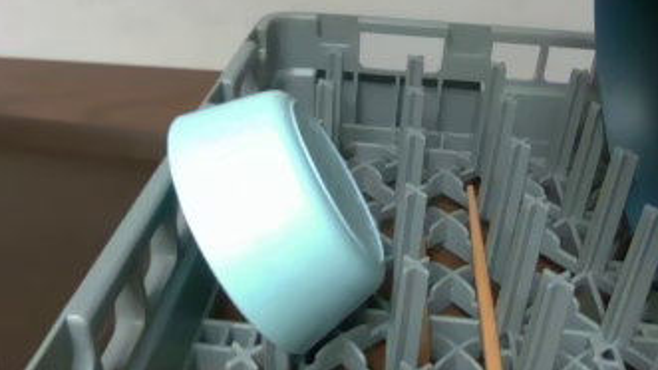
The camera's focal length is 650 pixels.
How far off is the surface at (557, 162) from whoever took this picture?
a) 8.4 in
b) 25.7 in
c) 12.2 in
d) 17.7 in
d
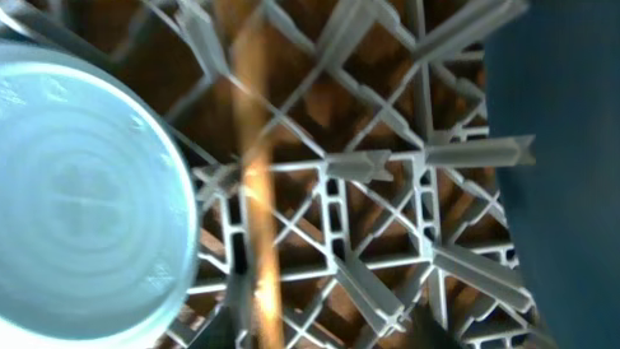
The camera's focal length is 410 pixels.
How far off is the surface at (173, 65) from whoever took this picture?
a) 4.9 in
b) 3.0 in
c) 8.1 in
c
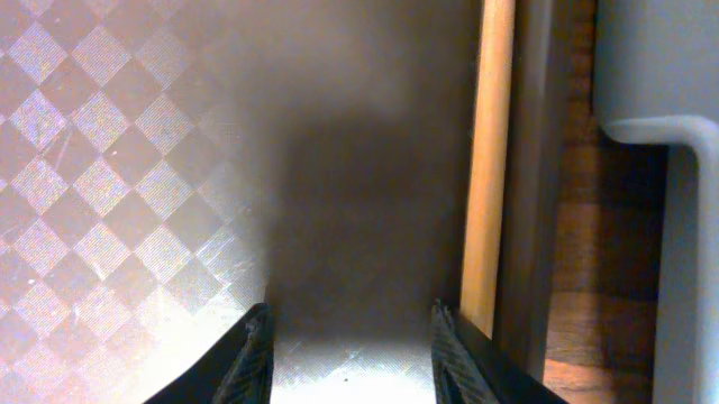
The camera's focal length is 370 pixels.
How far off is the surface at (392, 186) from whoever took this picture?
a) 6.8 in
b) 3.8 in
b
